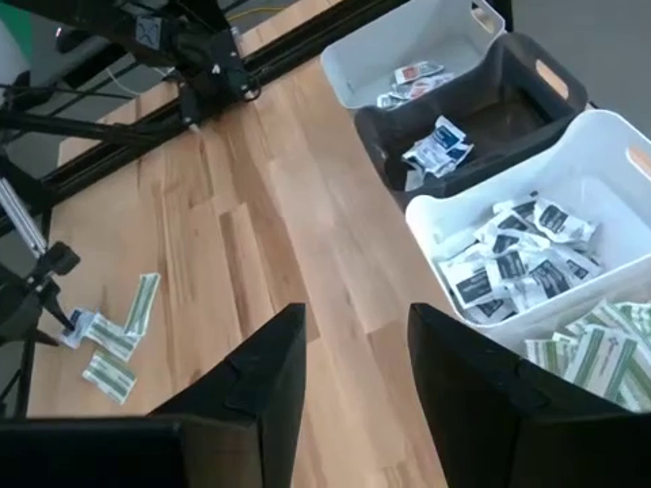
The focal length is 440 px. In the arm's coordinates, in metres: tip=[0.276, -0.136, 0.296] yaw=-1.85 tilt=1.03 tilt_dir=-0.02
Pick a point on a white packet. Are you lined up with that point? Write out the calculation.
White packet: pixel (562, 225)
Where the gripper would land if lowered vertically: (484, 476)
Error right in the picture ≈ 0.109 m
Error up in the picture ≈ 0.193 m
Picture right, in the arm's axes = (cos(yaw), sin(yaw)) = (cos(-1.85), sin(-1.85)) = (-0.276, -0.961)
Picture up, in the arm's axes = (-sin(yaw), cos(yaw)) = (0.961, -0.276)
Move = error right * picture right + error up * picture up = 0.109 * (-0.276, -0.961) + 0.193 * (0.961, -0.276) = (0.155, -0.158) m
New position = tip + move = (0.276, -0.136) + (0.155, -0.158) = (0.431, -0.294) m
Distance to move = sqrt(0.155^2 + (-0.158)^2) = 0.221 m
Lined up (within 0.02 m)? 0.221 >= 0.02, so no
